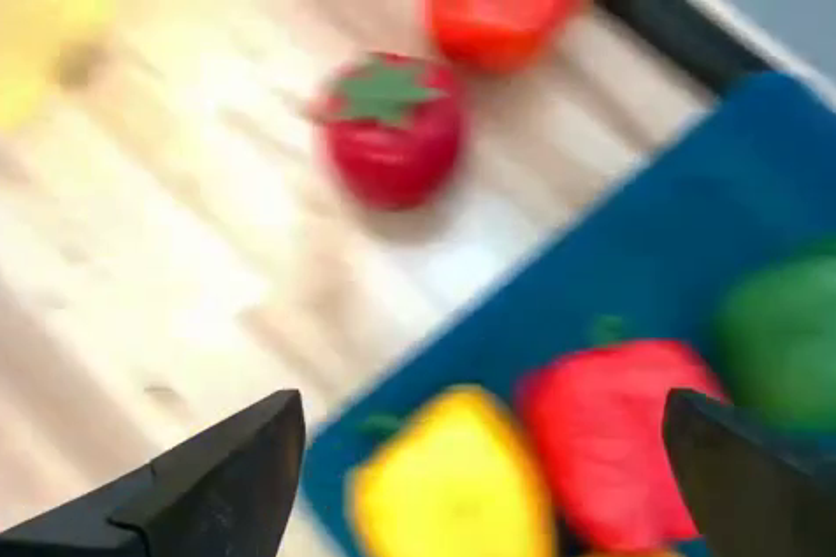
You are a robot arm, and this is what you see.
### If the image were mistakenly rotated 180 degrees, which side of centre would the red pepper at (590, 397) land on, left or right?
left

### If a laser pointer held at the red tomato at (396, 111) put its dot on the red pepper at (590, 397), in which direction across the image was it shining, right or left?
right

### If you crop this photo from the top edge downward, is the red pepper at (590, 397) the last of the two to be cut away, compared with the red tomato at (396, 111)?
yes

